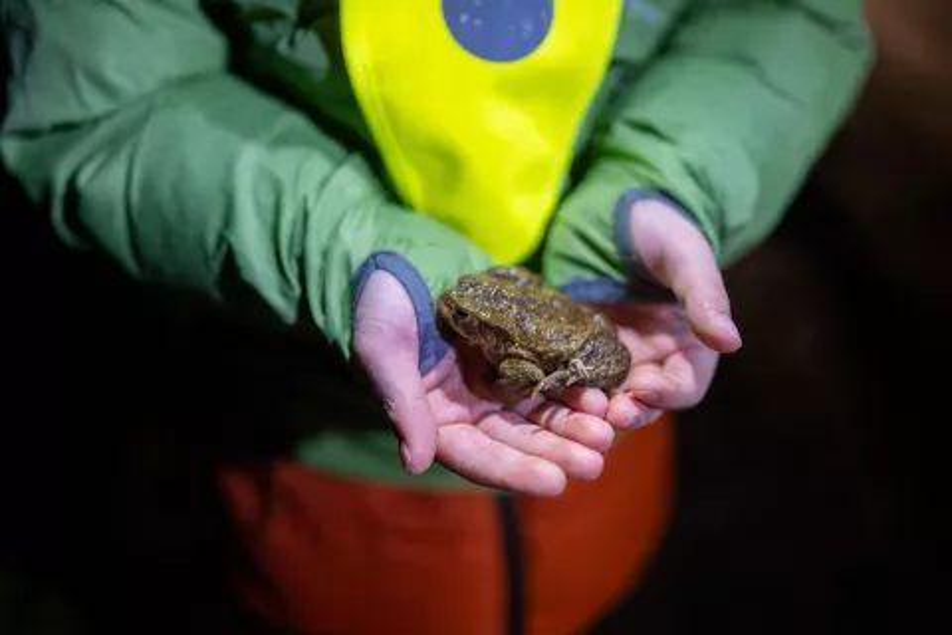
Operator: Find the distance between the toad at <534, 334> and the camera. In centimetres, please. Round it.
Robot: Roughly 67 centimetres.
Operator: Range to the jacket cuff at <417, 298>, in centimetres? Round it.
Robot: Roughly 62 centimetres.
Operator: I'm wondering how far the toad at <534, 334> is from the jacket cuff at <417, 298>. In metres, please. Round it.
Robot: Roughly 0.07 metres.
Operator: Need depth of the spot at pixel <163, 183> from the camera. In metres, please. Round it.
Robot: Roughly 0.66 metres.
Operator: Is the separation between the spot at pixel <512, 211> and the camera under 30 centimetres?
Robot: Nope.
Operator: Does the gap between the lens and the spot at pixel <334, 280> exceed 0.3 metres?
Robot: Yep.
